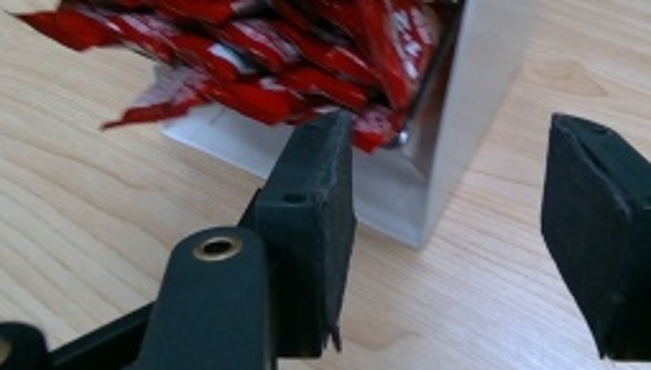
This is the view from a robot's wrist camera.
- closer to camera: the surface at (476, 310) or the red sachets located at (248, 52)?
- The red sachets located at (248, 52) sits closer.
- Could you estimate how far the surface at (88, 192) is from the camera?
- The depth is 0.26 m.
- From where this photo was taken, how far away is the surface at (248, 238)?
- Its depth is about 0.08 m.
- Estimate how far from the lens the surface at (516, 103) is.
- The surface at (516, 103) sits about 0.27 m away.
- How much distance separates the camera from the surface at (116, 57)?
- It's roughly 0.31 m from the lens.
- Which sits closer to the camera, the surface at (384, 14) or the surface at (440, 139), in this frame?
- The surface at (384, 14), it seems.
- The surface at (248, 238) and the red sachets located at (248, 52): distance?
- Just about 0.10 m.
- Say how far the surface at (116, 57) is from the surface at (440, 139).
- Around 0.21 m, point to point.
